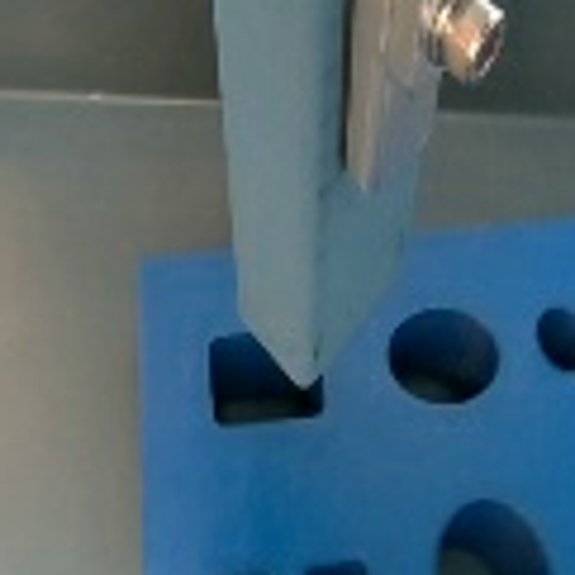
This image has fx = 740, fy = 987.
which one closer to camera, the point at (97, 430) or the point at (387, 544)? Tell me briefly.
The point at (387, 544) is nearer.

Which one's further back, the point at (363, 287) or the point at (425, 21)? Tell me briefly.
The point at (363, 287), I'd say.

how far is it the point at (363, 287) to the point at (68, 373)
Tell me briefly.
Roughly 19 cm in a straight line.

